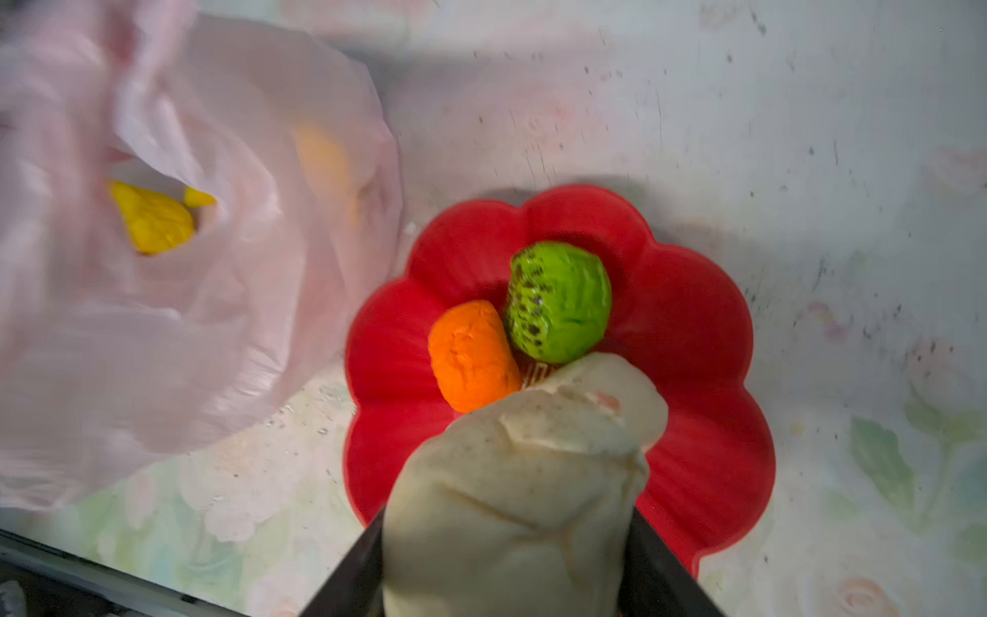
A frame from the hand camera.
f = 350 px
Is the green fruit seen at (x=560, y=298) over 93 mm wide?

nope

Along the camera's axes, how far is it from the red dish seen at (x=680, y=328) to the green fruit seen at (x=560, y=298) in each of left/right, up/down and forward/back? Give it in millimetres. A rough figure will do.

left by 79 mm / up by 16 mm / back by 24 mm

